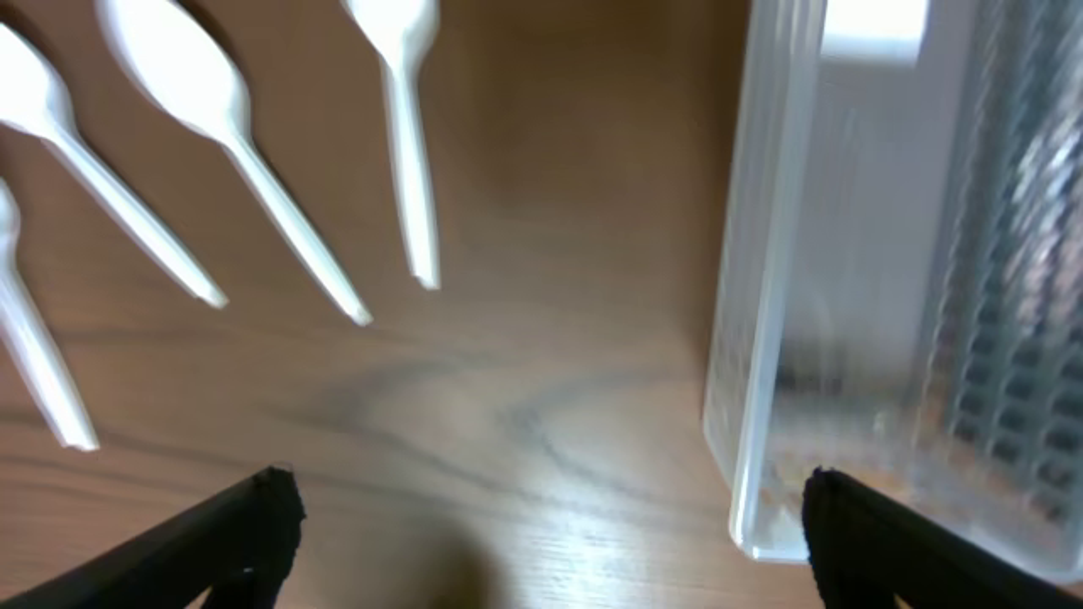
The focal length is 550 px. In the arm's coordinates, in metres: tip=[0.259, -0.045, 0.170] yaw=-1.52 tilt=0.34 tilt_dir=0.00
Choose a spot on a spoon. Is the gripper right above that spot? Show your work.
Spoon: at (36, 109)
Where the gripper would land: (537, 332)
Gap right in the picture ≈ -0.236 m
Gap up in the picture ≈ 0.103 m
Picture right, in the arm's axes = (cos(yaw), sin(yaw)) = (cos(-1.52), sin(-1.52)) = (0.051, -0.999)
Picture up, in the arm's axes = (-sin(yaw), cos(yaw)) = (0.999, 0.051)
Move = gap right · picture right + gap up · picture up = -0.236 · (0.051, -0.999) + 0.103 · (0.999, 0.051) = (0.091, 0.241) m
Target = tip + move = (0.259, -0.045) + (0.091, 0.241) = (0.350, 0.196) m
Length of the move = √(0.091² + 0.241²) = 0.258 m
Lined up (within 0.02 m)? 0.258 ≥ 0.02, so no
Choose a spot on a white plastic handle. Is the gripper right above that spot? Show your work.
White plastic handle: at (31, 347)
Where the gripper would land: (537, 332)
Gap right in the picture ≈ -0.255 m
Gap up in the picture ≈ -0.012 m
Picture right, in the arm's axes = (cos(yaw), sin(yaw)) = (cos(-1.52), sin(-1.52)) = (0.051, -0.999)
Picture up, in the arm's axes = (-sin(yaw), cos(yaw)) = (0.999, 0.051)
Move = gap right · picture right + gap up · picture up = -0.255 · (0.051, -0.999) + (-0.012) · (0.999, 0.051) = (-0.025, 0.254) m
Target = tip + move = (0.259, -0.045) + (-0.025, 0.254) = (0.234, 0.209) m
Length of the move = √((-0.025)² + 0.254²) = 0.255 m
Lined up (within 0.02 m)? 0.255 ≥ 0.02, so no
